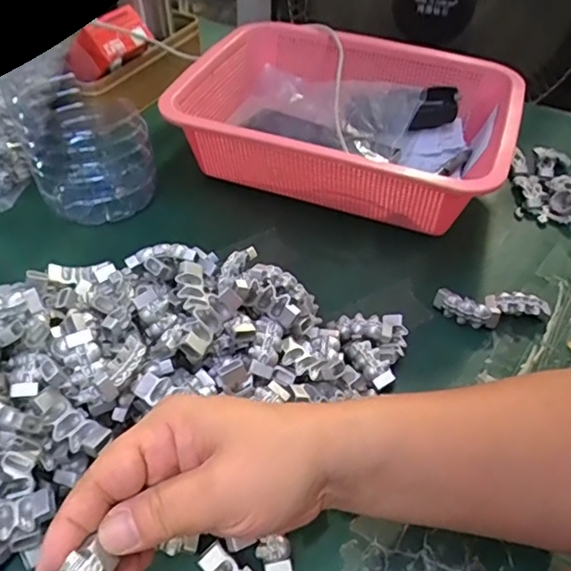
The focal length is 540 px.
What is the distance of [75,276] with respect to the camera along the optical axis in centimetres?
40.1

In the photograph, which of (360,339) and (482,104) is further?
(482,104)

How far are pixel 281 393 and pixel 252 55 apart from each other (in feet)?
1.346

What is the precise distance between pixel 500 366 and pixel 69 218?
0.384 metres

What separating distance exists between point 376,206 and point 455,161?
0.114 metres

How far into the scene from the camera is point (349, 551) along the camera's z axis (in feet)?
0.993

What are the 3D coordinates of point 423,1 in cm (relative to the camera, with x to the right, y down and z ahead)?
(16.0, -33.1, 62.5)

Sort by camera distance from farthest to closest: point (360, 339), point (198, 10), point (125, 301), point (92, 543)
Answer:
point (198, 10), point (360, 339), point (125, 301), point (92, 543)

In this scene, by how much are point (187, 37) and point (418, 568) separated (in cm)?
59.6

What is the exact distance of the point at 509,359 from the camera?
394 mm

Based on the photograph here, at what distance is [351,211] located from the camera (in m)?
0.485

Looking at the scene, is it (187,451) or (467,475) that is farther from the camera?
(467,475)

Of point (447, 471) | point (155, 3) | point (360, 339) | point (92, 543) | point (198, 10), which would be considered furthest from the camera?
point (198, 10)

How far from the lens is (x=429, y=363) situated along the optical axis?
0.388 m

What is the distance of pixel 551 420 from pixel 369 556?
12.4 cm

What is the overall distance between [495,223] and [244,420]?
36.6cm

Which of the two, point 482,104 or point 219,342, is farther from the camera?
point 482,104

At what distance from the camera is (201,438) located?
0.719 feet

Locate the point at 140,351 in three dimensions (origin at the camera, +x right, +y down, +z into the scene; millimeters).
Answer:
(-86, 39, 318)

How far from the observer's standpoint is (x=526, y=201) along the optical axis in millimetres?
510

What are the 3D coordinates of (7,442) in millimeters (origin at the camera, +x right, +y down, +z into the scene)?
(-148, 83, 285)

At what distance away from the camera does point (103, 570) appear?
20.6cm

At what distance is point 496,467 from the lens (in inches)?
10.24
